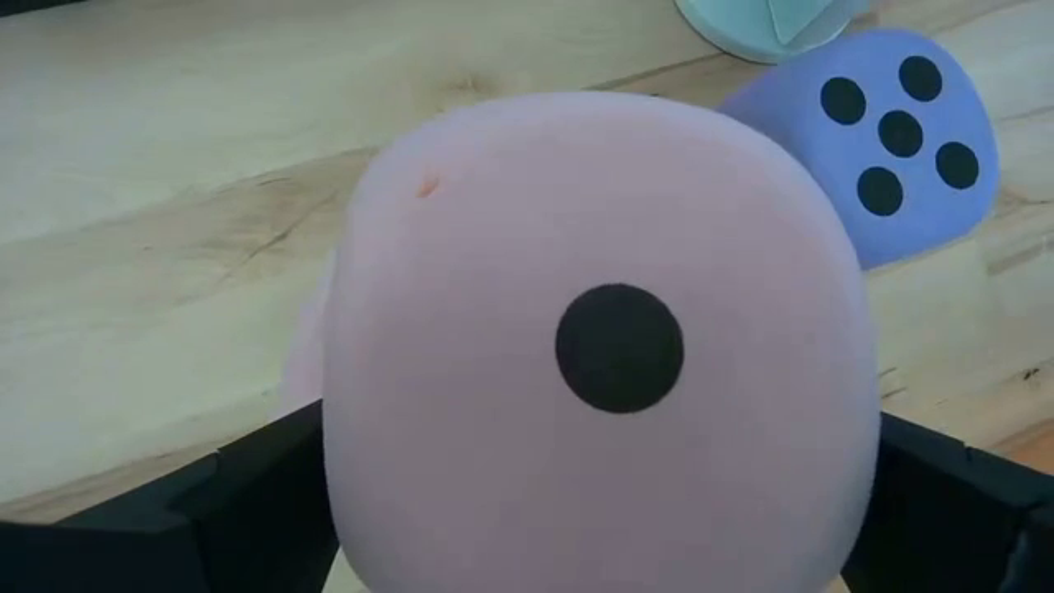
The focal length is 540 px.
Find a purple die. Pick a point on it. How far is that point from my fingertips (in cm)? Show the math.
Where the fingertips would meet: pixel (580, 395), depth ≈ 11.0 cm
Purple die: pixel (868, 107), depth ≈ 17.8 cm
Ahead = object depth - fingertip depth = 17.8 - 11.0 = 6.8 cm
Right of the fingertips ≈ 10.4 cm
Down from the fingertips ≈ -8.4 cm
Straight-line distance = sqrt(ahead^2 + right^2 + down^2) = sqrt(6.8^2 + 10.4^2 + (-8.4)^2) = 15.0 cm
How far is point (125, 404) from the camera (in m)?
0.208
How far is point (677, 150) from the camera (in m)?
0.069
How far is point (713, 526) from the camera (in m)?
0.064
